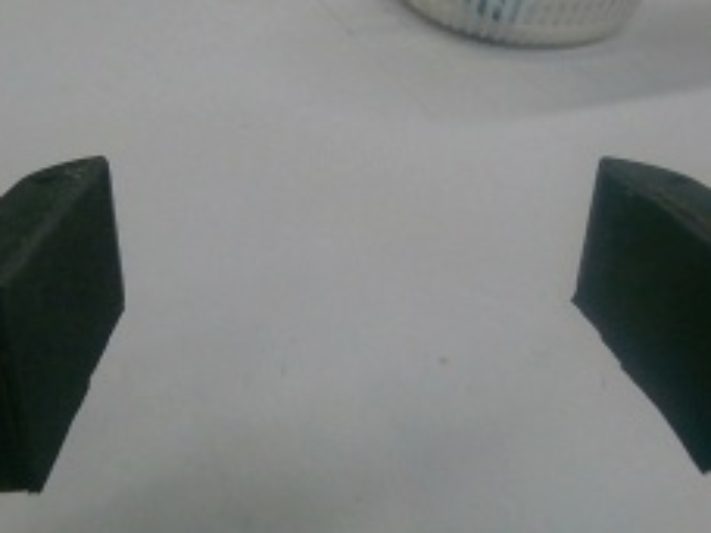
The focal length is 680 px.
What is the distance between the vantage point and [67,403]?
0.085m

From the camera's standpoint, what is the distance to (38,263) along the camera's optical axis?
0.253 feet

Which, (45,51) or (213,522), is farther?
(45,51)

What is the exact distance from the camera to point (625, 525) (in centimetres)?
15.6

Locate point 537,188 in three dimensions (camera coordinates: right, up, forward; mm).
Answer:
(64, 28, 241)

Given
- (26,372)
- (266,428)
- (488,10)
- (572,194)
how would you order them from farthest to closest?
(488,10) > (572,194) > (266,428) > (26,372)

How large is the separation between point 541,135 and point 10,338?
9.15 inches

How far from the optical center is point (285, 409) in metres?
0.163

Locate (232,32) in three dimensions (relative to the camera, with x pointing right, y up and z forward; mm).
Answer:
(-54, 102, 291)

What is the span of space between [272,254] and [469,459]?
0.080m

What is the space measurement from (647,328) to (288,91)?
0.193m

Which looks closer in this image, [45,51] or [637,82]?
[45,51]

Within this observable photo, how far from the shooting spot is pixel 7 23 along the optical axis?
0.270 m

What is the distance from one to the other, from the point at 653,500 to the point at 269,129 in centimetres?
16.6

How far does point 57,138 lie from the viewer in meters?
0.222

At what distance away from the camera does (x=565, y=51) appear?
0.322 m

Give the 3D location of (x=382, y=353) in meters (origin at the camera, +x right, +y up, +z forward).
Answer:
(0.007, -0.023, 0.180)

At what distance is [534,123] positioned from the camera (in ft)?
0.895

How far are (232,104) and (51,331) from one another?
18.5cm

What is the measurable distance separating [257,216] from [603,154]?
0.458 feet

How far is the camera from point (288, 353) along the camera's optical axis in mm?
175

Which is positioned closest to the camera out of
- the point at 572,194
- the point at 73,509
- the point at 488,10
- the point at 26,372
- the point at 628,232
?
the point at 26,372

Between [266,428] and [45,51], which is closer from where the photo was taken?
[266,428]
